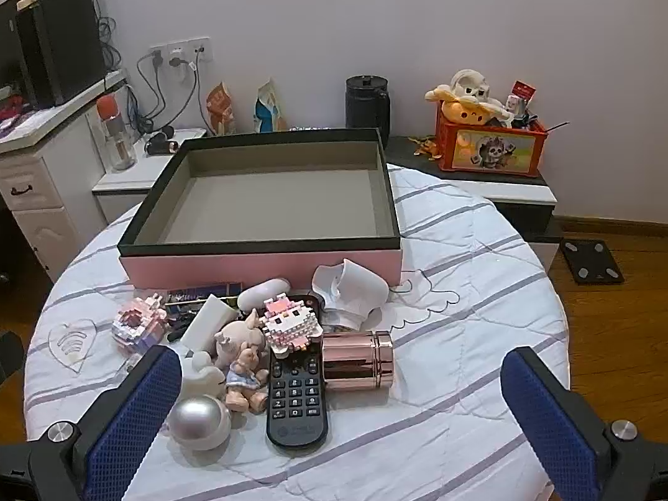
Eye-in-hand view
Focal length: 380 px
Can I get the width of the rose-gold jar seen at [358, 360]? 51 mm
what is distance of the round table seen at [408, 469] to the camera 233 mm
Depth of the pink brick donut seen at [138, 324] from the viewer? 314 mm
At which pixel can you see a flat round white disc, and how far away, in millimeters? Not in view
